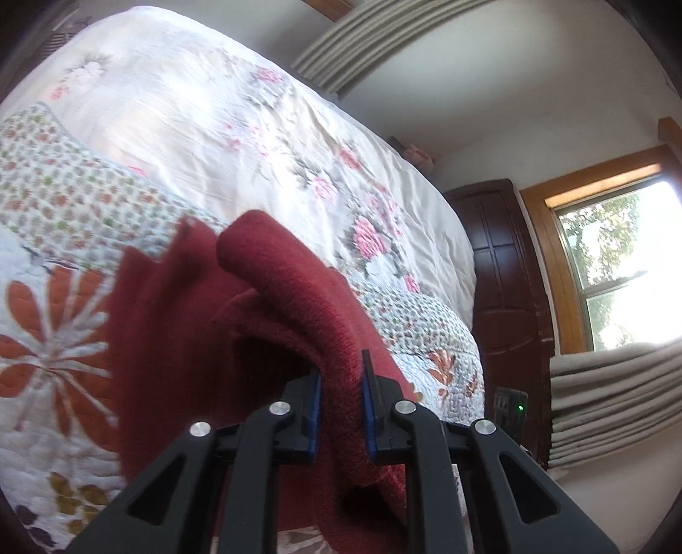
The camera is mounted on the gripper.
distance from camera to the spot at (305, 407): 7 centimeters.
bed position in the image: (213, 128)
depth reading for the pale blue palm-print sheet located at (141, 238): Can't see any pale blue palm-print sheet.
